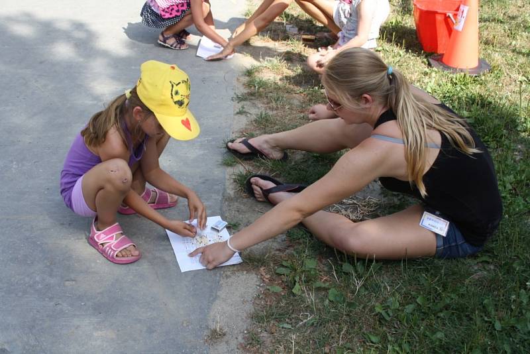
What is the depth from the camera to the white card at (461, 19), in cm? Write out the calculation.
Edge pixels: (465, 4), (457, 30)
Actual size across the view ≈ 22.5 cm
Size in pixels = √((465 − 457)² + (30 − 4)²) = 27 px
Focal length ≈ 560 px
Distance from the camera = focal length × actual size / size in pixels = 560 × 22.5 / 27 = 466.7 cm
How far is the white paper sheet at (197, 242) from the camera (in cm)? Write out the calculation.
Edge pixels: (173, 253), (229, 235)
Actual size across the view ≈ 29.0 cm
Size in pixels = √((229 − 173)² + (253 − 235)²) = 59 px
Distance from the camera = focal length × actual size / size in pixels = 560 × 29.0 / 59 = 275.3 cm
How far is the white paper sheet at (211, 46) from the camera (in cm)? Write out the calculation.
Edge pixels: (200, 39), (222, 50)
Actual size across the view ≈ 21.5 cm
Size in pixels = √((222 − 200)² + (50 − 39)²) = 25 px
Distance from the camera = focal length × actual size / size in pixels = 560 × 21.5 / 25 = 481.6 cm
